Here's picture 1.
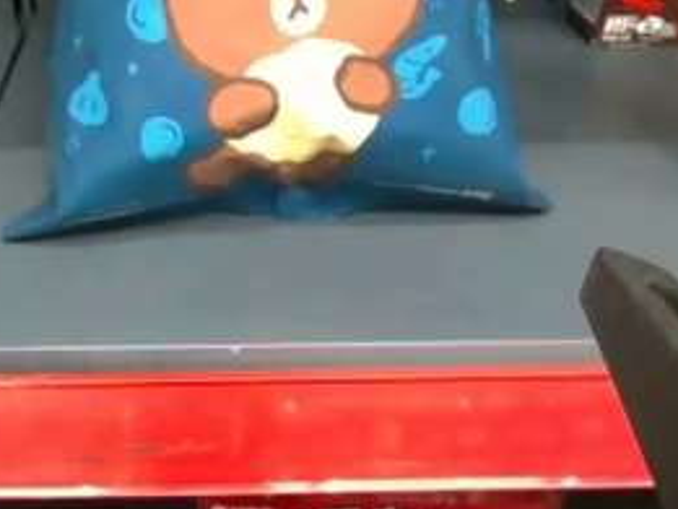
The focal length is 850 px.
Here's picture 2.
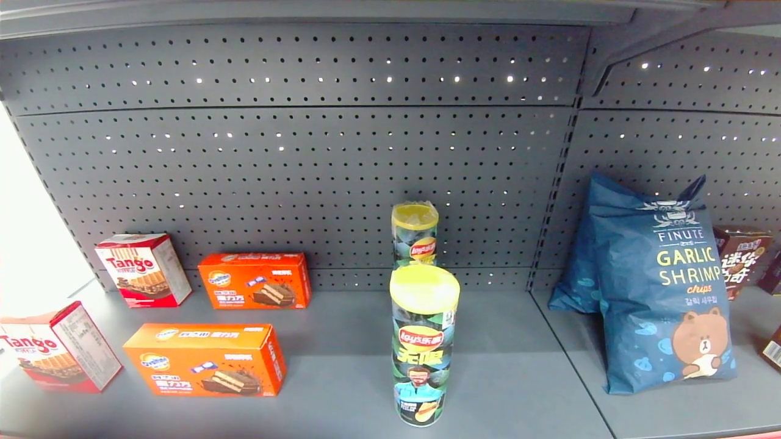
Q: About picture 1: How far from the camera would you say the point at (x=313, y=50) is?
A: 27.7 cm
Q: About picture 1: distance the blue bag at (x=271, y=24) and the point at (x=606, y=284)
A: 17.4 cm
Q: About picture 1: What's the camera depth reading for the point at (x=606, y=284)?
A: 12.7 cm
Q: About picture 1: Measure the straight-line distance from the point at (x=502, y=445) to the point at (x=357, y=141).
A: 11.0 cm
